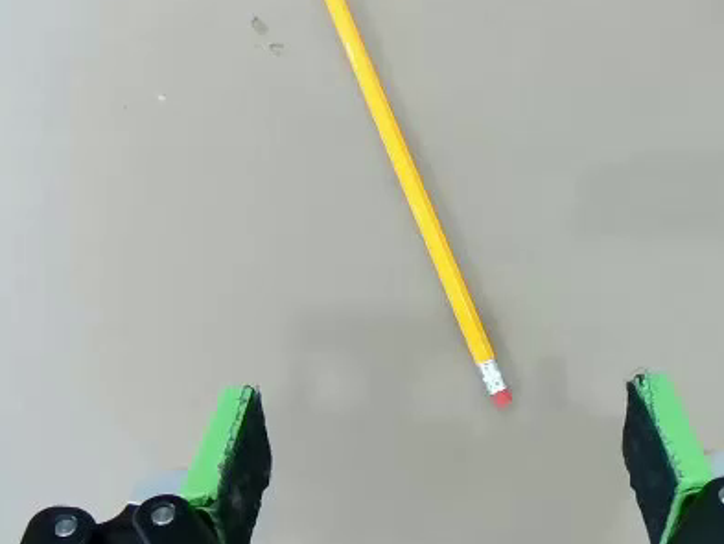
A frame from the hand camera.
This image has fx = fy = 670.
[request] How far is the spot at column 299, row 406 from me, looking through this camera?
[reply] 25.6 cm from the camera.
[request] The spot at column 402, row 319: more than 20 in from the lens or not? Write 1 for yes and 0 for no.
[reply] 0
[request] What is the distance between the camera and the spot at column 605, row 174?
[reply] 23.1 cm.
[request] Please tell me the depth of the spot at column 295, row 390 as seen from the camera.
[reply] 25.6 cm or so.
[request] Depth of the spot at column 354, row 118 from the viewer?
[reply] Depth: 25.3 cm.
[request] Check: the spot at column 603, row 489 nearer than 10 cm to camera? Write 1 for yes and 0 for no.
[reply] 0
